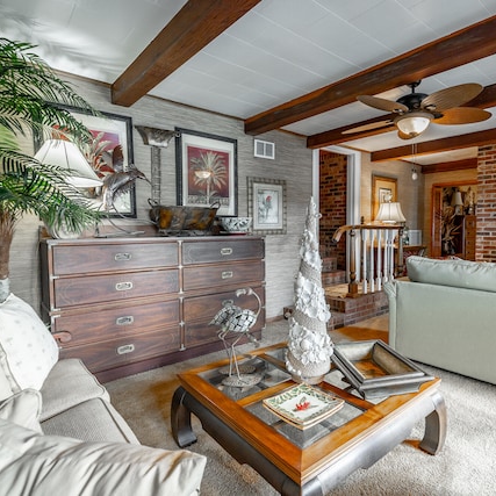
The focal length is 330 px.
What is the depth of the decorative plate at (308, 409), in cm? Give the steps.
Edge pixels: (262, 404), (344, 401)
Real size ≈ 32.4 cm
Size in the image = sqrt((344 - 262)^2 + (404 - 401)^2) = 82 px
Depth = focal length * real size / size in the image = 330 * 32.4 / 82 = 130.4 cm
